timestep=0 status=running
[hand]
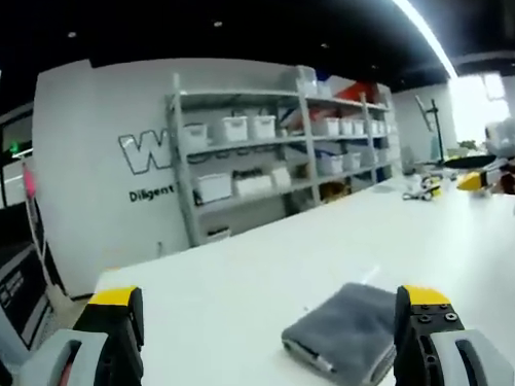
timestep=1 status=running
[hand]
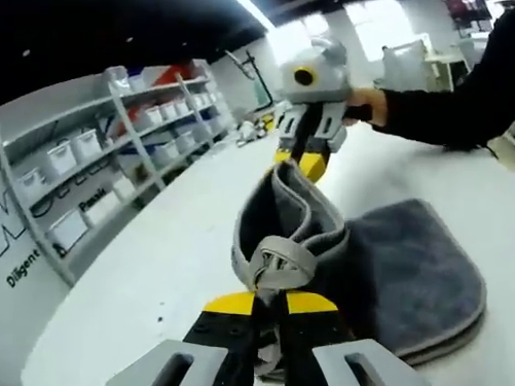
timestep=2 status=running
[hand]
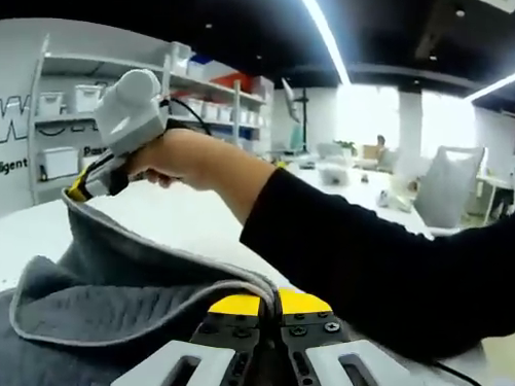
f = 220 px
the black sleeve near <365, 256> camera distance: 0.16 m
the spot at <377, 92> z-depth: 4.43 m
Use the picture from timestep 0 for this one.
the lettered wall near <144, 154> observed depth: 2.23 m
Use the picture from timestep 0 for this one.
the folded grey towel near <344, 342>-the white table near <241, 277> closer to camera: the folded grey towel
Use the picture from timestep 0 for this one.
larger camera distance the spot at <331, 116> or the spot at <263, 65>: the spot at <331, 116>
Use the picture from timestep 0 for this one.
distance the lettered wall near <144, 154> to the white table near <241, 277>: 2.17 m
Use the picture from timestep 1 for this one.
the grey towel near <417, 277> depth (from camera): 0.14 m
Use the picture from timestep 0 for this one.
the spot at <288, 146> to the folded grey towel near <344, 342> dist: 3.11 m
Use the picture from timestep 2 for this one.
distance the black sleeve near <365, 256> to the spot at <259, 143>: 4.55 m
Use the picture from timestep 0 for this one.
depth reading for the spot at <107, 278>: 0.63 m
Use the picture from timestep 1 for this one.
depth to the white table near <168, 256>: 0.44 m
